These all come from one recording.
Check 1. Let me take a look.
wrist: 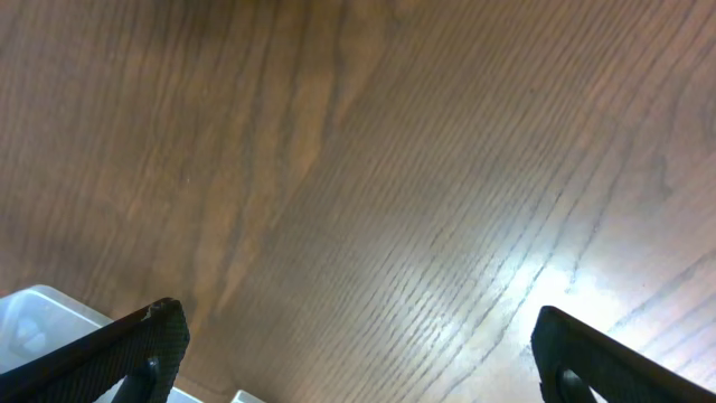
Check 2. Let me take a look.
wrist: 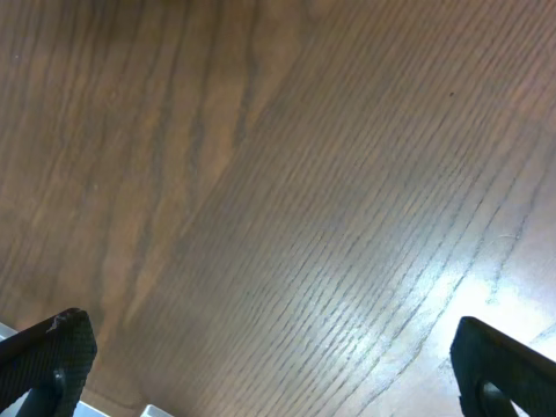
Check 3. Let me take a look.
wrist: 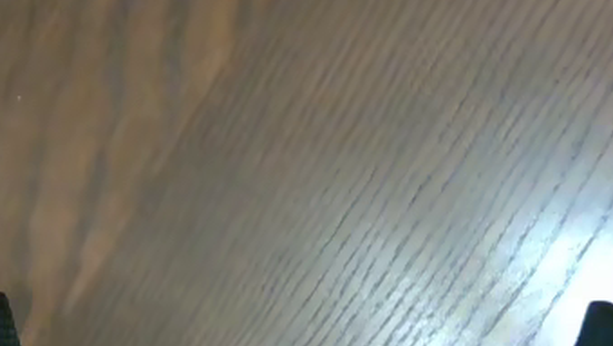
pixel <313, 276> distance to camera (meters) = 0.235
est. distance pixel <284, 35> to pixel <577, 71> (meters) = 0.102
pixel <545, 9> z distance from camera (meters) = 0.197
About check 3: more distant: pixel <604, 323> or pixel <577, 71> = pixel <577, 71>
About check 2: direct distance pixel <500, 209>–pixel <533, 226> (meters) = 0.021
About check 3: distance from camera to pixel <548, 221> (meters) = 0.221
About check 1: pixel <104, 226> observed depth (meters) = 0.240
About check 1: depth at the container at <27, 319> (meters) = 0.262
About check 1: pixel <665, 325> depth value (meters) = 0.221
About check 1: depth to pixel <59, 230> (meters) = 0.244
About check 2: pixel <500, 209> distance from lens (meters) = 0.207
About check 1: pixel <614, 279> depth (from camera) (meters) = 0.217
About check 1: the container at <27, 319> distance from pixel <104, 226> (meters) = 0.102
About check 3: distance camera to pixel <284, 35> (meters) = 0.206
